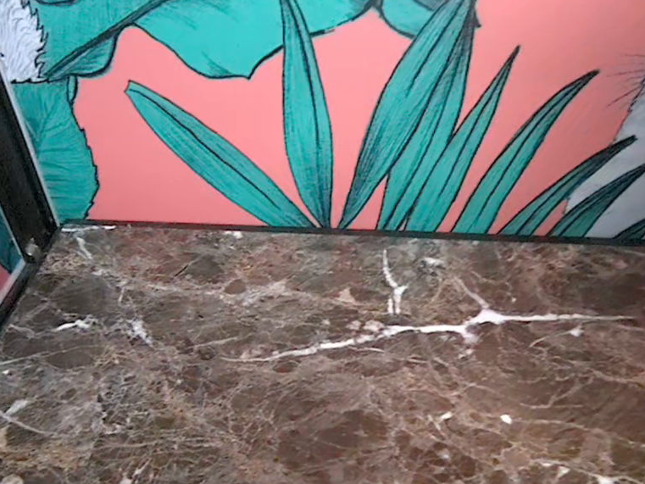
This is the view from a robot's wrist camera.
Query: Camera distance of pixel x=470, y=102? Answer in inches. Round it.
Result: 18
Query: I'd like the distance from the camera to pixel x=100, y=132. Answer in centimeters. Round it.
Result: 49
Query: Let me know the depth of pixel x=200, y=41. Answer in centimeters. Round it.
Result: 45
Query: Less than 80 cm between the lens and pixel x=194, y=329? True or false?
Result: True.
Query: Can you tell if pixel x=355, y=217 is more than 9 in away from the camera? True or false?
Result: True.
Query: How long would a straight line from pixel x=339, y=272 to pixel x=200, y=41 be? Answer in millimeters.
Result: 194
